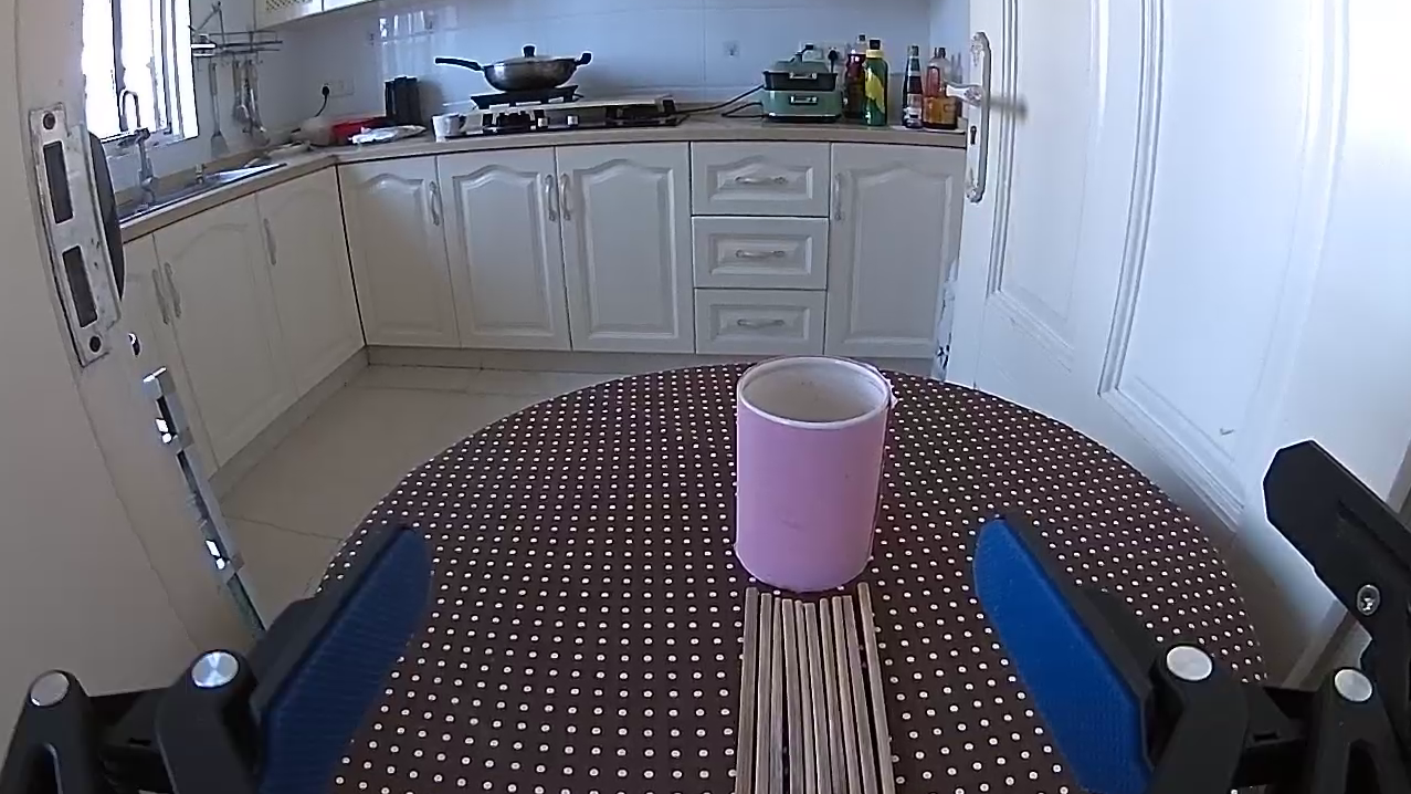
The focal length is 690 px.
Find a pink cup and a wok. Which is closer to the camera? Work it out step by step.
Pink cup: pixel (787, 520), depth ≈ 28.4 cm
Wok: pixel (529, 71), depth ≈ 198.9 cm
Comparison: 28.4 < 198.9
Closer: pink cup
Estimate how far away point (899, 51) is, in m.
2.001
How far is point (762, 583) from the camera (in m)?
0.329
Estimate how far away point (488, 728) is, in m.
0.246
